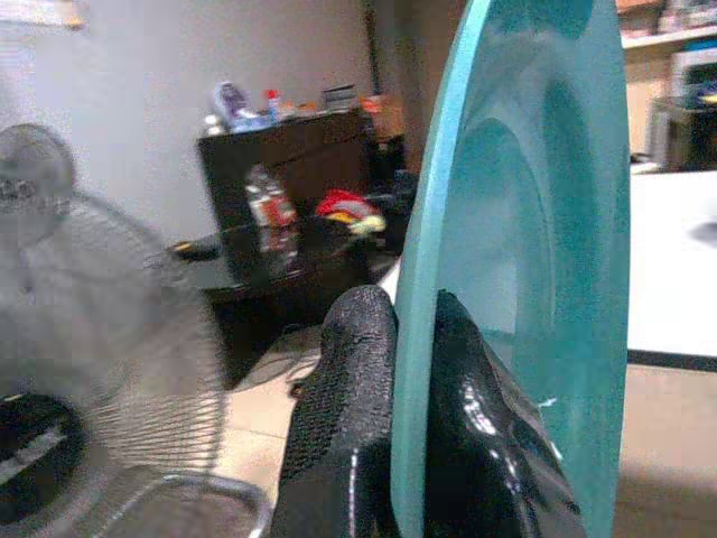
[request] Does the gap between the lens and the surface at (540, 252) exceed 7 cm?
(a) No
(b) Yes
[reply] b
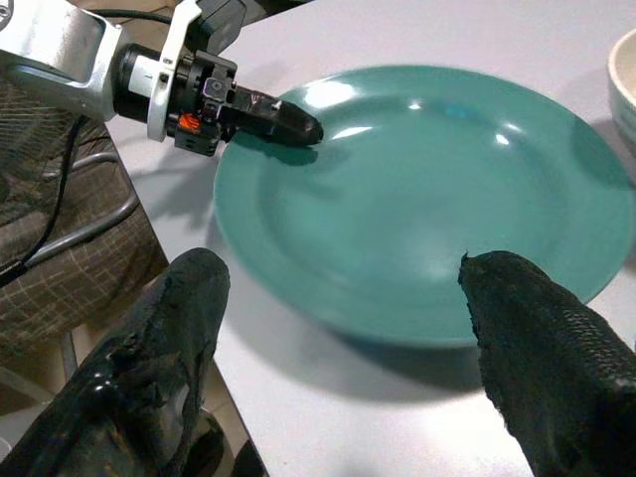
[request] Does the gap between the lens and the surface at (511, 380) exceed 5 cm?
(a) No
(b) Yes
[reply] b
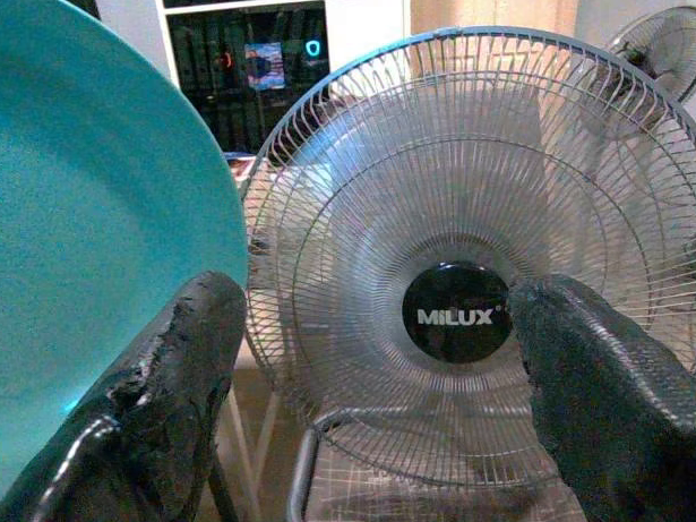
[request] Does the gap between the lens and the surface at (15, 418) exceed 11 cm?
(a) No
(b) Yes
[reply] b
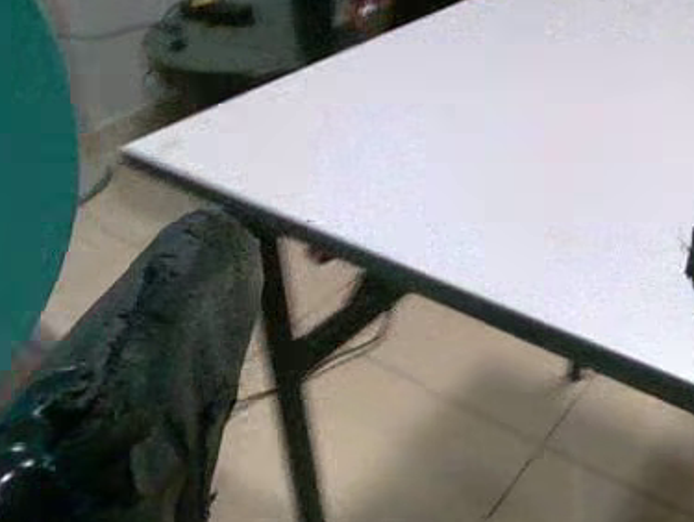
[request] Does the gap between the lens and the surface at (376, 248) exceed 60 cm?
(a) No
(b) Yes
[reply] a
